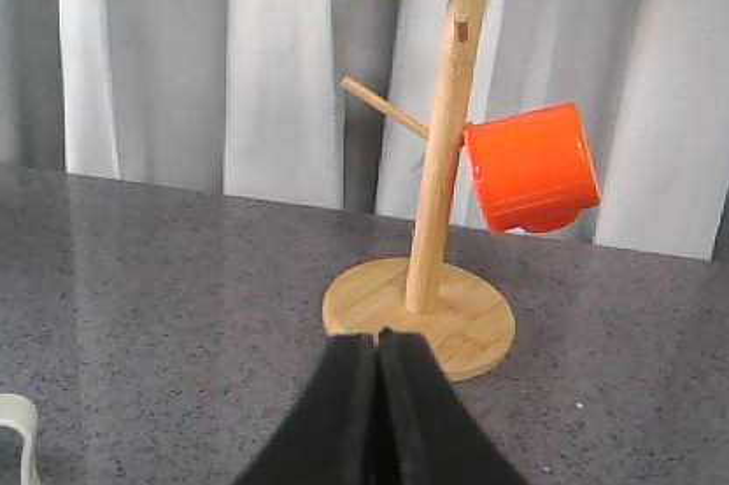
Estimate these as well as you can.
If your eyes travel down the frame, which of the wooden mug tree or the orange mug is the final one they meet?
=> the wooden mug tree
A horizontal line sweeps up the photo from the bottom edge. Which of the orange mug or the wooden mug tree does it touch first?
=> the wooden mug tree
